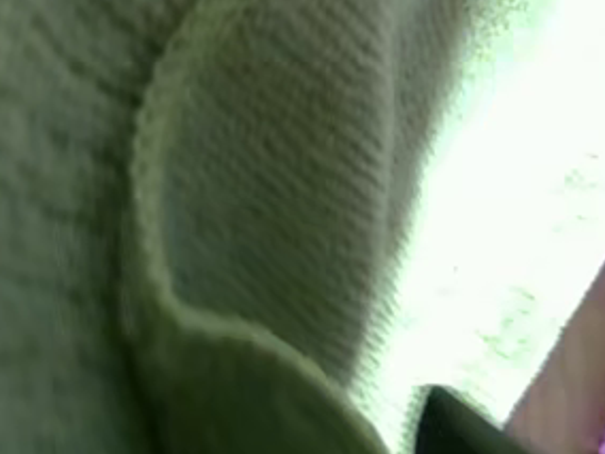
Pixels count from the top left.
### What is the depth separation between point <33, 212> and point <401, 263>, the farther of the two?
2.3 in

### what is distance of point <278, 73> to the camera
3.4 in

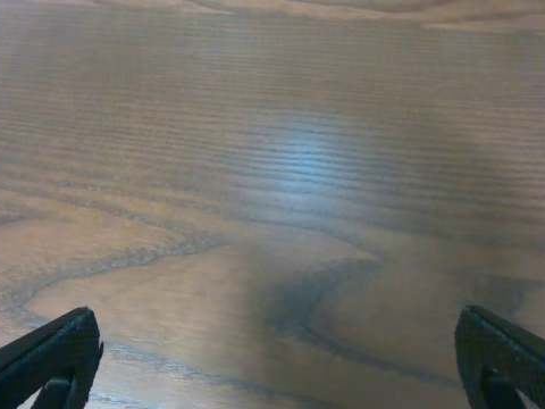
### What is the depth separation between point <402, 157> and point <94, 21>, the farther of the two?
2.5 in

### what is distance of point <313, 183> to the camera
8.2 in

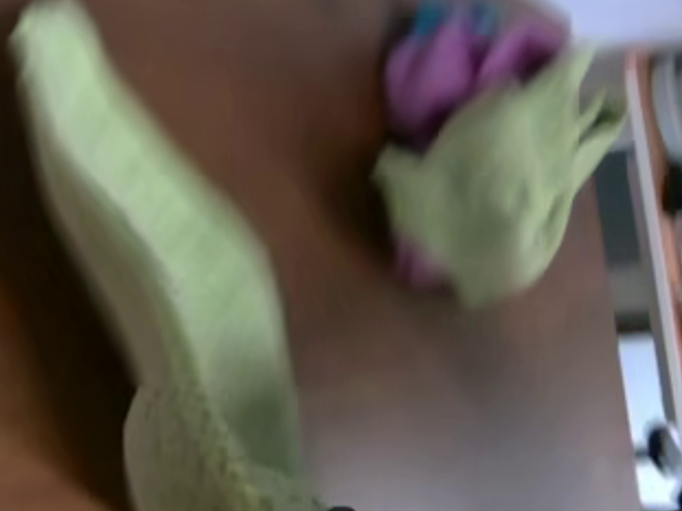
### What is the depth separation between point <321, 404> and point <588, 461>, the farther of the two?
14.6 in

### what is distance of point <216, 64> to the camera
14.5 in

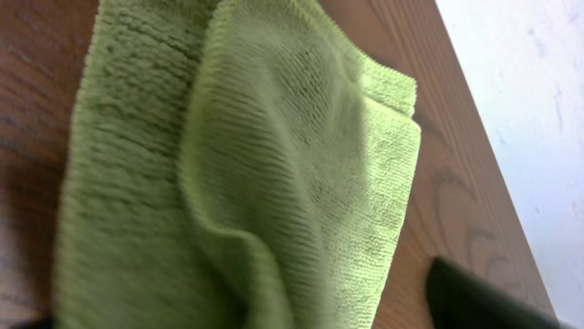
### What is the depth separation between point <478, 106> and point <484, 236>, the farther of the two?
2.3 in

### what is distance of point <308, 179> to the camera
5.3 in

